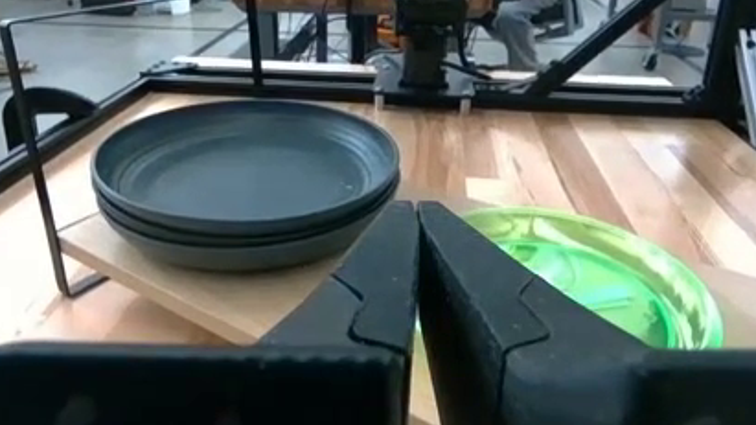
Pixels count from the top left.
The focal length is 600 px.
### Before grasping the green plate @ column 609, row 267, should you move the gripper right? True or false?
True

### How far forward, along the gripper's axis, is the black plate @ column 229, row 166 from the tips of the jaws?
33.3 cm from the fingertips.

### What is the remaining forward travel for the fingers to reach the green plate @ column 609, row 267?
It's 20.4 cm.

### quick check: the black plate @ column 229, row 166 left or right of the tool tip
Left, I think.

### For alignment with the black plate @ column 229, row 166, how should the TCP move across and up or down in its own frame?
Move the gripper 12.0 cm to the left and 13.5 cm down.

